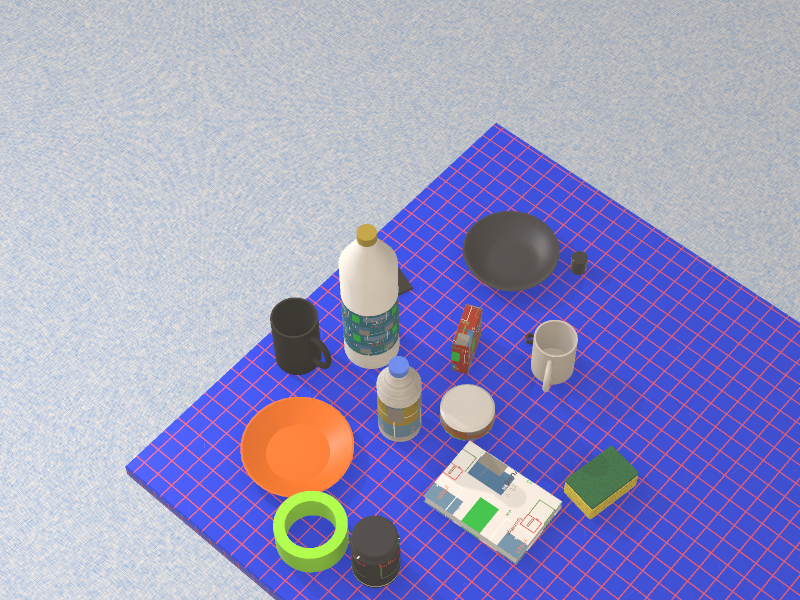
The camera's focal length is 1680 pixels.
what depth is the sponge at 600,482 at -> 8.2 ft
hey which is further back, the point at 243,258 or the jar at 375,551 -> the point at 243,258
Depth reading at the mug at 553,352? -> 8.8 ft
